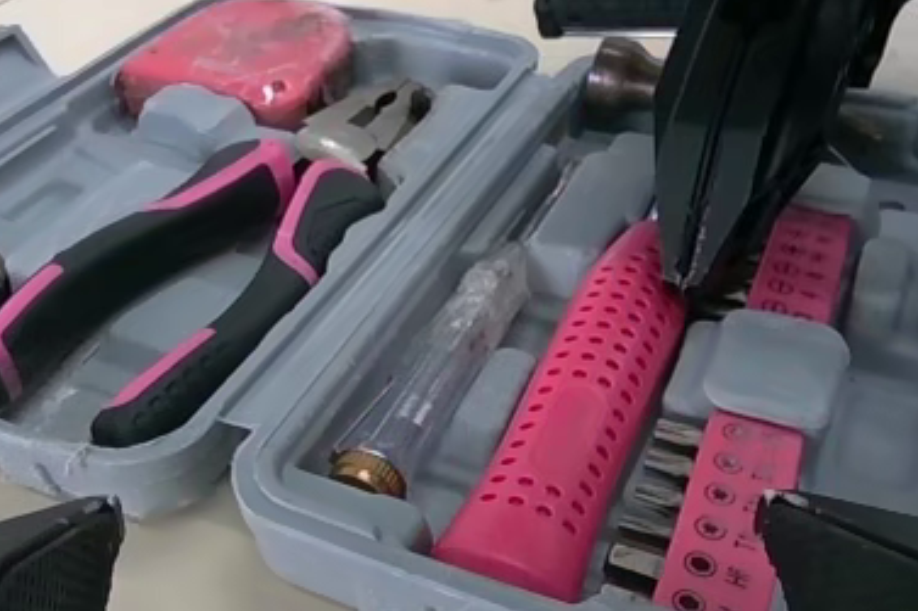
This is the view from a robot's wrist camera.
Do you know how wide the pink handle at 527,524 is?
=> 2.1cm wide.
Where along the depth axis is the pink handle at 527,524, counting from the camera?
=> I'd estimate 14.8cm.
